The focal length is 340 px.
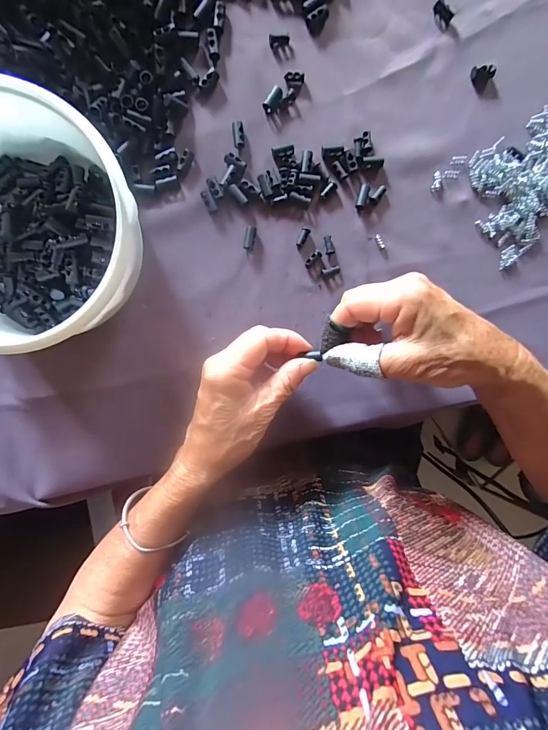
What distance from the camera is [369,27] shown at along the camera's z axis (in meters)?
0.283

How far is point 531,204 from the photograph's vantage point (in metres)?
0.300

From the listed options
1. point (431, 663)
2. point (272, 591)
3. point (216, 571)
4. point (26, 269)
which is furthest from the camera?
point (26, 269)

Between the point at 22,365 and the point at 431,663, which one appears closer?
the point at 431,663

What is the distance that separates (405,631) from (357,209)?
11.79 inches

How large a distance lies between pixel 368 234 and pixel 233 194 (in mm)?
122

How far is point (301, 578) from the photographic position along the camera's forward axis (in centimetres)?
21.7

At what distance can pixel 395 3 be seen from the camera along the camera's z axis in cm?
28.3

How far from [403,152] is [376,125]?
0.032m

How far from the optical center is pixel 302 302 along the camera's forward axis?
0.977 ft

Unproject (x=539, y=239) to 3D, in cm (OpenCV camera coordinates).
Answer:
(24.6, -11.7, 31.3)

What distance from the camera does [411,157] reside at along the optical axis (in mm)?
294

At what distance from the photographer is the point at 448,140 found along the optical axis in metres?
0.297

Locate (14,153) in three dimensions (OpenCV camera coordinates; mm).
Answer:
(-200, -164, 261)

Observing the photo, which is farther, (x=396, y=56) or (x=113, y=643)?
(x=396, y=56)

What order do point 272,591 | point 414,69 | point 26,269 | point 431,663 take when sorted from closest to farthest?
point 431,663 → point 272,591 → point 26,269 → point 414,69

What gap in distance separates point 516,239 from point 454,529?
0.263 meters

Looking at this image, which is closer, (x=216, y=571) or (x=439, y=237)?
(x=216, y=571)

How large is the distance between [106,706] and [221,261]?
0.304m

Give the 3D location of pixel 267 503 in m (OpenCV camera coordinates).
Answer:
(-0.006, 0.122, 0.296)

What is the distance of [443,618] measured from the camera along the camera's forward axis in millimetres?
181

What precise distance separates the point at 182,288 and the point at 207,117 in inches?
5.62

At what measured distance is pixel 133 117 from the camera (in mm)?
259
